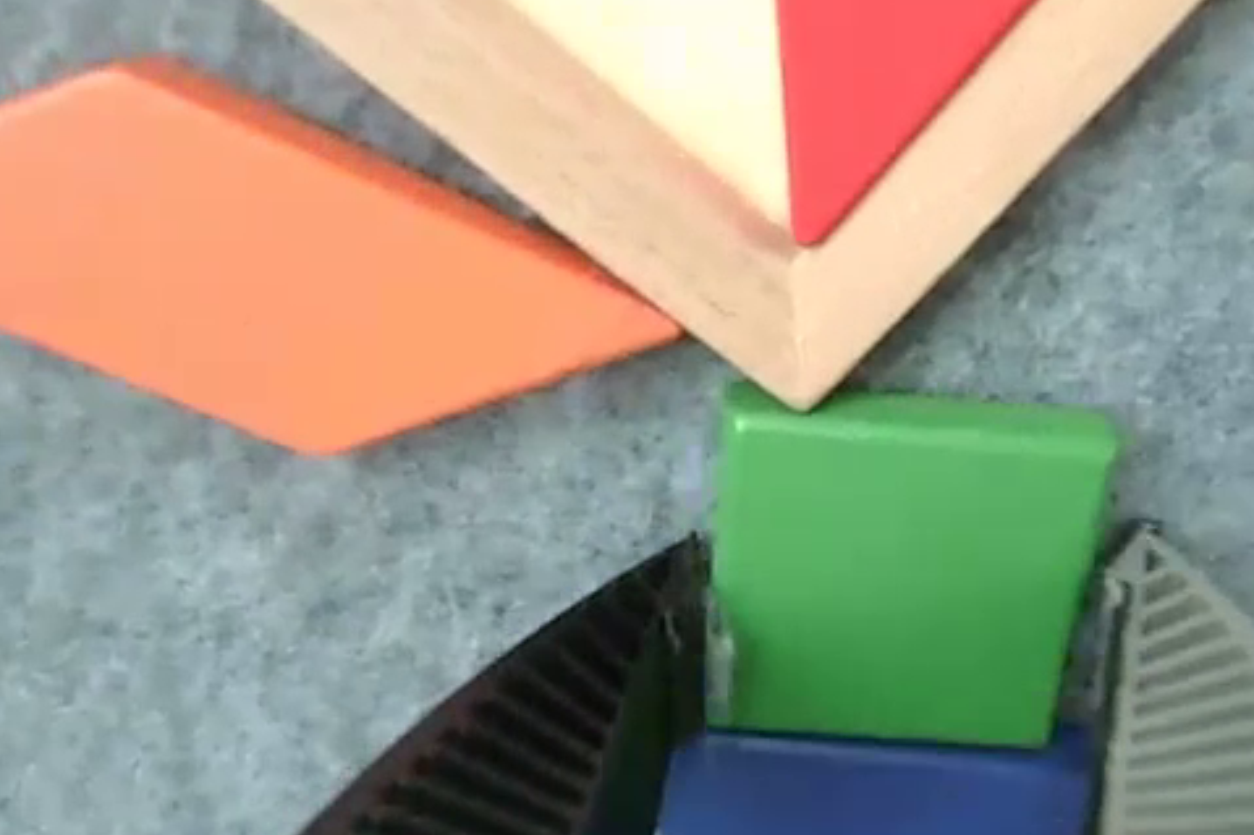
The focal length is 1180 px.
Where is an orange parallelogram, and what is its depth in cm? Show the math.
Position in the image: (260, 270)
Edge pixels: (228, 421), (343, 140)
Apparent span = √((343 − 228)² + (421 − 140)²) = 304 px
Physical span ≈ 2.6 cm
Distance = focal length × physical span / apparent span = 1180 × 2.6 / 304 = 10.1 cm
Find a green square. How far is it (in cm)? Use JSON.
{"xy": [909, 561], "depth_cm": 10.7}
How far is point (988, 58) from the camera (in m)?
0.090
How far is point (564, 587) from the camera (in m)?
0.121
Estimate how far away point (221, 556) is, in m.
0.119
